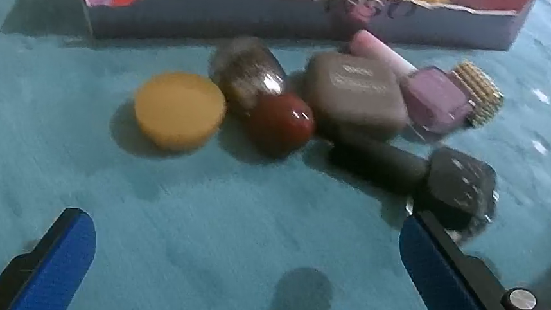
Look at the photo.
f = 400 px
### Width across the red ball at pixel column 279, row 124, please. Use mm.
Around 27 millimetres

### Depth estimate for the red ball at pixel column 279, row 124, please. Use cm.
Around 15.7 centimetres

